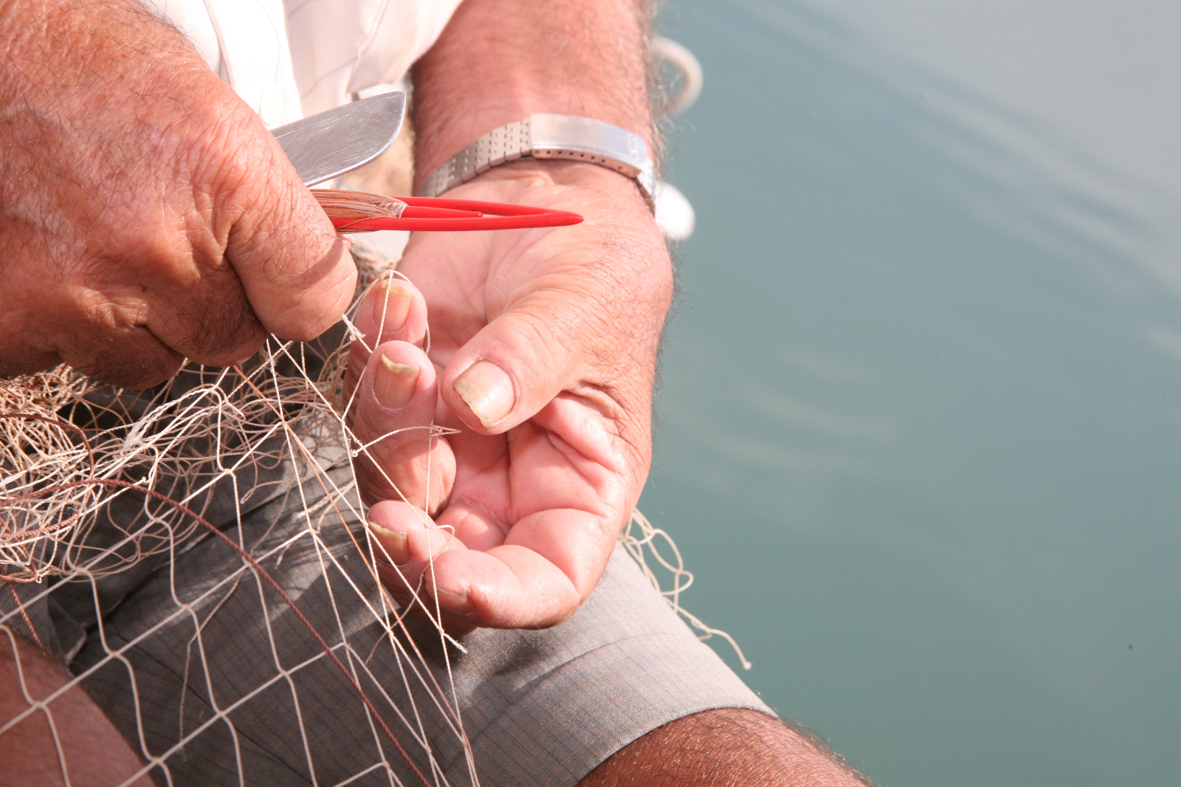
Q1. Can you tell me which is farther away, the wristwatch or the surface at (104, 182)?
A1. the wristwatch

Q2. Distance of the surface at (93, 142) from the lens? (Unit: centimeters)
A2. 16.0 centimeters

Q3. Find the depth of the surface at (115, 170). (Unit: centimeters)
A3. 16.2 centimeters

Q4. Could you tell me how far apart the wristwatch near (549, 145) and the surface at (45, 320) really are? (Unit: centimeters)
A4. 15.0 centimeters

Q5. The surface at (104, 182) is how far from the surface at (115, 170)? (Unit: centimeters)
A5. 0.3 centimeters

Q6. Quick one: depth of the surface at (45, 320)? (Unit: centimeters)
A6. 17.3 centimeters

